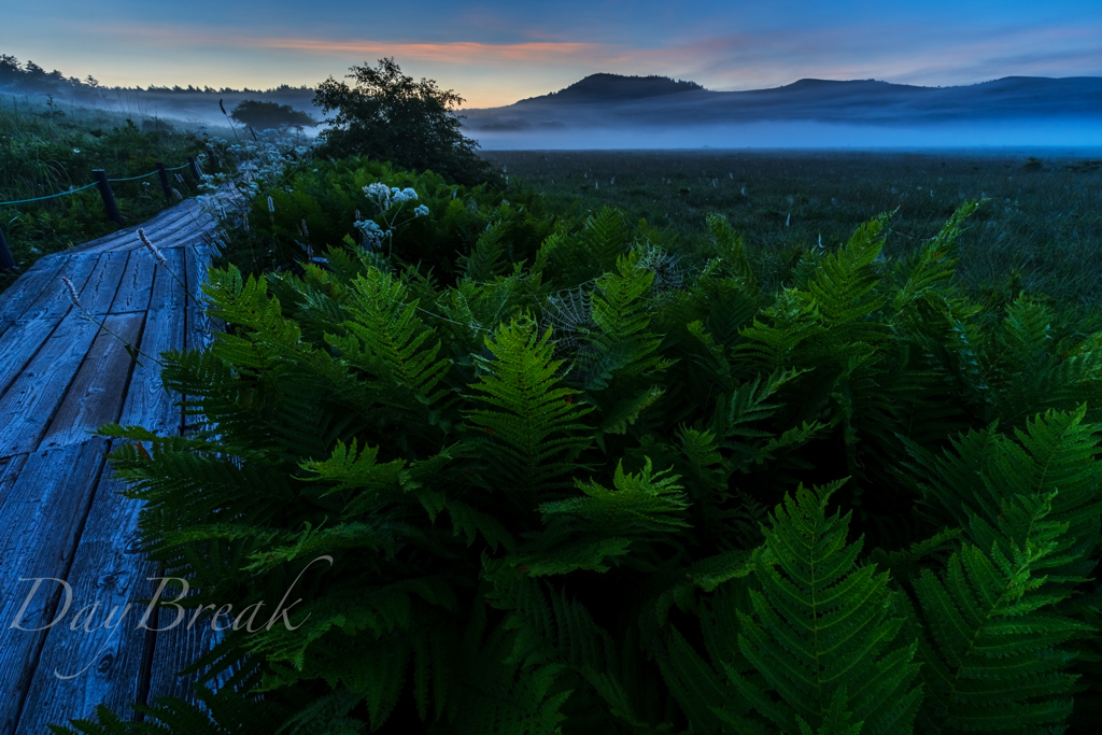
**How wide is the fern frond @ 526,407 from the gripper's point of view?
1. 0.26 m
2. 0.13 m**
1

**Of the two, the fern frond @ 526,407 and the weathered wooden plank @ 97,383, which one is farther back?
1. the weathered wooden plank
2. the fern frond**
1

